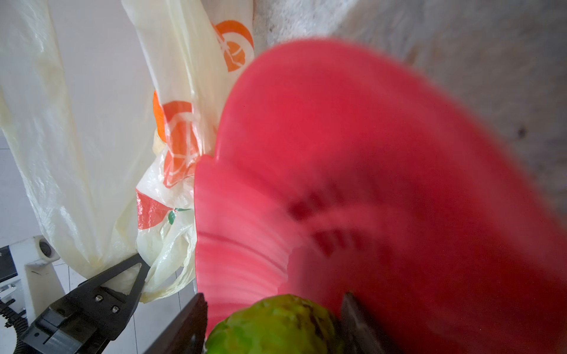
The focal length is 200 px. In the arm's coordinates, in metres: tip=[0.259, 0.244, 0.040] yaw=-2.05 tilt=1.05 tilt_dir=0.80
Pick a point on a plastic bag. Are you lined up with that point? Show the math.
Plastic bag: at (77, 137)
Spot straight below the gripper: (314, 282)
Offset right in the picture ~ -0.220 m
Offset up in the picture ~ 0.072 m
Picture right, in the arm's axes = (cos(yaw), sin(yaw)) = (cos(-2.05), sin(-2.05)) = (-0.461, -0.887)
Picture up, in the arm's axes = (-sin(yaw), cos(yaw)) = (0.887, -0.461)
Move = offset right * picture right + offset up * picture up = -0.220 * (-0.461, -0.887) + 0.072 * (0.887, -0.461) = (0.165, 0.162) m
New position = tip + move = (0.259, 0.244) + (0.165, 0.162) = (0.424, 0.406) m
Length of the move = sqrt(0.165**2 + 0.162**2) = 0.231 m
Lined up (within 0.02 m)? 0.231 >= 0.02, so no
